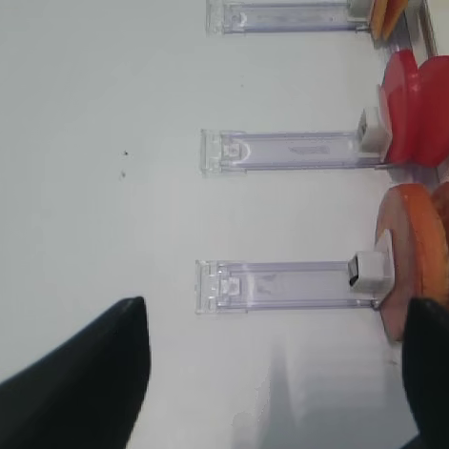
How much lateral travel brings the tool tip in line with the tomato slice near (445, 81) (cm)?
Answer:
Maybe 11.9 centimetres right.
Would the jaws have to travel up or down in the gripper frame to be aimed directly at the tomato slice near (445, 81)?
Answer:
Shift up.
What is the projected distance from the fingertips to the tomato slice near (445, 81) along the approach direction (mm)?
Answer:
Still 222 millimetres.
